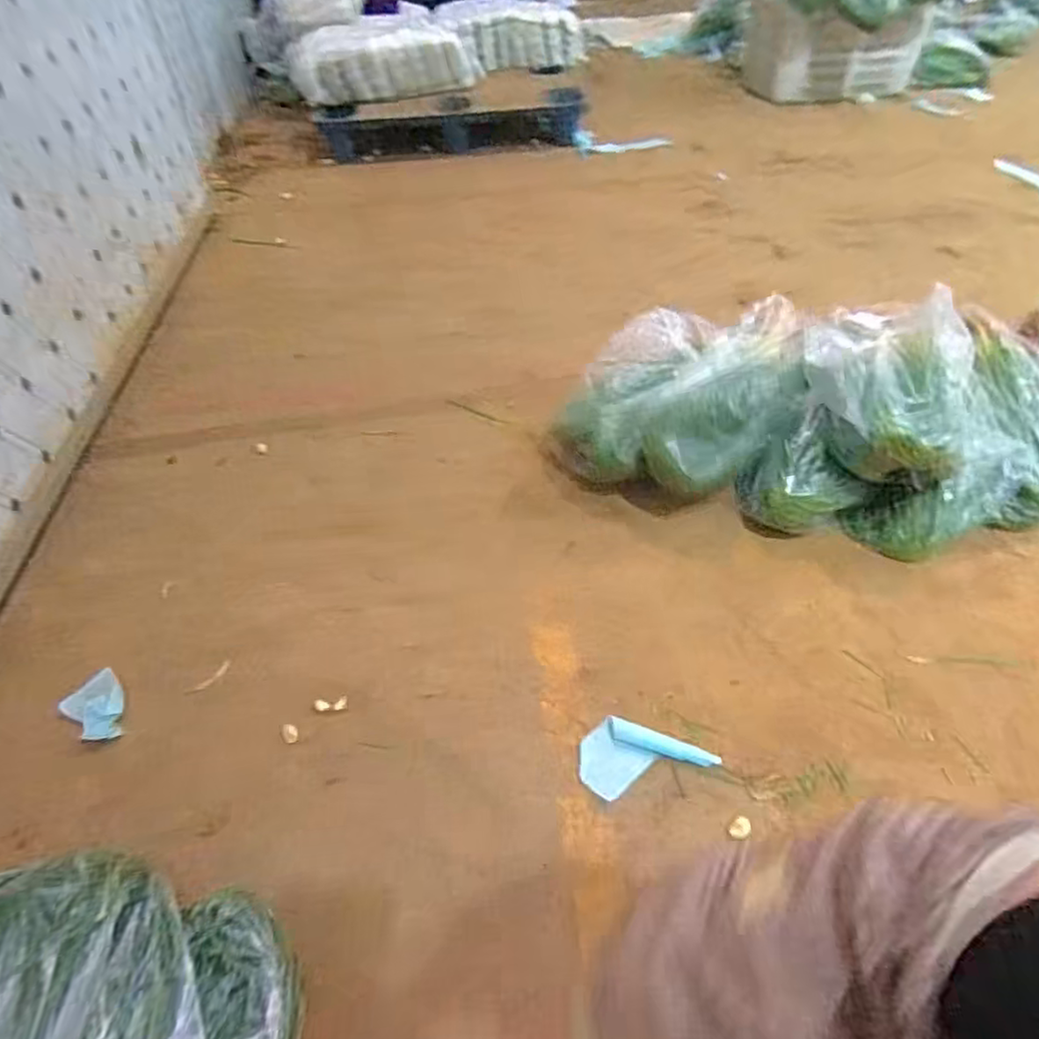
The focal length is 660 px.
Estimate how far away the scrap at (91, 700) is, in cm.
83.6
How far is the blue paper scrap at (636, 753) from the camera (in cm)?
77.1
